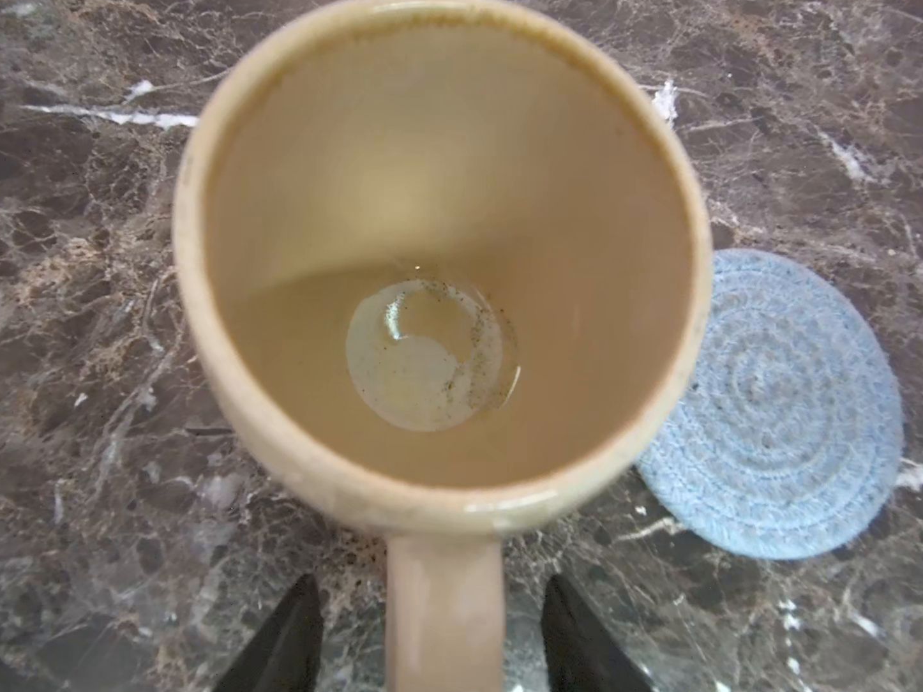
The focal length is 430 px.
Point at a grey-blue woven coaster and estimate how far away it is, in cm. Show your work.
Position in the image: (771, 462)
Opposite edges: (735, 552), (835, 289)
Size in the image = sqrt((835 - 735)**2 + (552 - 289)**2) = 281 px
Real size ~ 10.6 cm
Depth = focal length * real size / size in the image = 430 * 10.6 / 281 = 16.2 cm
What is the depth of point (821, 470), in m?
0.152
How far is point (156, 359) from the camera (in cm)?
15.5
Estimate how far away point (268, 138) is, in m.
0.077
